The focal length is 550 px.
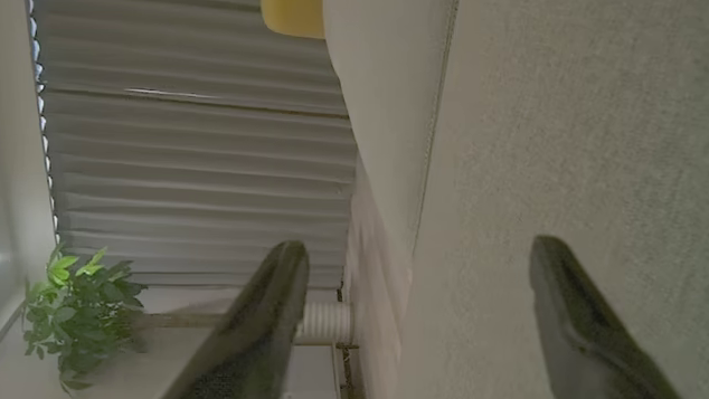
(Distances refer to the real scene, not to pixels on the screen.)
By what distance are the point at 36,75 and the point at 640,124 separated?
412.4cm

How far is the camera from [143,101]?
12.353 feet

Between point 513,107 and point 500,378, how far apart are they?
12.0cm

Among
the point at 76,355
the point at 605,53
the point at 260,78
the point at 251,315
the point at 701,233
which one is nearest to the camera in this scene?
the point at 251,315

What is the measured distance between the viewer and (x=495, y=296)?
246 mm

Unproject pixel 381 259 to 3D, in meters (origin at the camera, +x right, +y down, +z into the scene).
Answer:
(0.138, 0.300, 2.724)

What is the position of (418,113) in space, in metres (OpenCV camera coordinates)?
(0.071, -0.095, 0.608)

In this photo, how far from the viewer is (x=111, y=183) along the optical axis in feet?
13.04

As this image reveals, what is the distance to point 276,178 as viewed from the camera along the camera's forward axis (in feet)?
13.28

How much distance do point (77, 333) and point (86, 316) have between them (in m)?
0.10

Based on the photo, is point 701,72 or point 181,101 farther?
point 181,101

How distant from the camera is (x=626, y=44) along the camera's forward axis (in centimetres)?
16.5

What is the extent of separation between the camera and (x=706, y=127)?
0.13 m

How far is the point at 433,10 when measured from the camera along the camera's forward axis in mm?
566

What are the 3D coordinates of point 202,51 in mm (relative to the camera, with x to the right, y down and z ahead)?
(-959, -942, 3666)

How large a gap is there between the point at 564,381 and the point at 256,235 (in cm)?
421.1

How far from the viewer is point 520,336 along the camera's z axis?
0.22 m

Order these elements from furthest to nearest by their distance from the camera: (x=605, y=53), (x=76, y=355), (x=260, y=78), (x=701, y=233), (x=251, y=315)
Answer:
(x=260, y=78) > (x=76, y=355) > (x=605, y=53) > (x=701, y=233) > (x=251, y=315)

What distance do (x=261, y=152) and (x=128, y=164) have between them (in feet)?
2.92

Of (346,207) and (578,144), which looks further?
(346,207)

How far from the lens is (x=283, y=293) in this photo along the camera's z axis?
0.305 feet

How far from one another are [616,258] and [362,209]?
3.34 metres

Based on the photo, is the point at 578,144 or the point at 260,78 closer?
the point at 578,144
